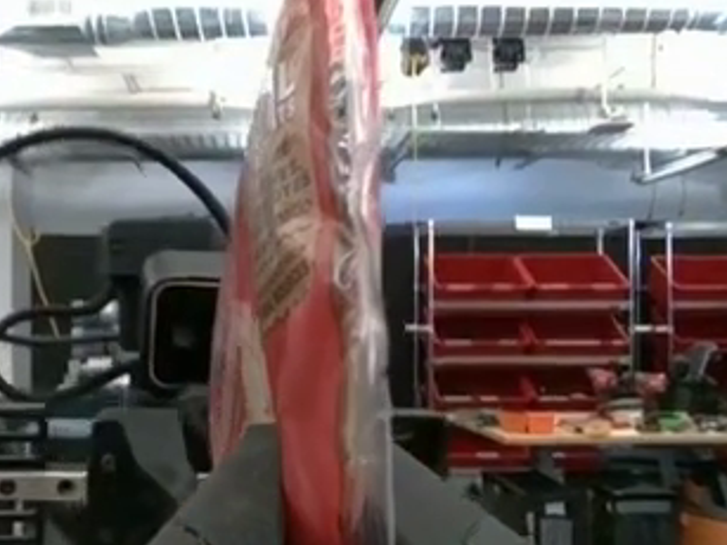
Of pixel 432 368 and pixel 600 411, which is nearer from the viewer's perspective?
pixel 600 411

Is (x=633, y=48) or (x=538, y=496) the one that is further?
(x=633, y=48)

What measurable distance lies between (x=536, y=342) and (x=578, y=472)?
0.891m

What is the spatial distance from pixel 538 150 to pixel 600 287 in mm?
979

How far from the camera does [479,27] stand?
12.761ft

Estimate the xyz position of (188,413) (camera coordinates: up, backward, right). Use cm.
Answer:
(-5.0, -26.6, -6.3)

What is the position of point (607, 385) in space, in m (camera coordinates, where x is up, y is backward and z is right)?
(-0.473, -3.385, 0.990)

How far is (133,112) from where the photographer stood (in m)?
4.298

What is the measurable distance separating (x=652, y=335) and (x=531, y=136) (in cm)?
124.1

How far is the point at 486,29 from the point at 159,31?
1597 mm

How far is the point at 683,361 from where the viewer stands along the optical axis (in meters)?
3.503

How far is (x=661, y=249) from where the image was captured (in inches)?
163.56

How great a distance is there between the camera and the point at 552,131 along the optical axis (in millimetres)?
4424

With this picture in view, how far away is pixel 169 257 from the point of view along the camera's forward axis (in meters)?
0.276

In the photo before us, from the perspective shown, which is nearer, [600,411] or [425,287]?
[600,411]

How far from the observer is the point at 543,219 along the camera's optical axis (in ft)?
14.002

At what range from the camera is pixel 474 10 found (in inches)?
148.90

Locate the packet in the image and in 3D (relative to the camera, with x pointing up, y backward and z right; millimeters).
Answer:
(316, 247), at (3, -87, -6)
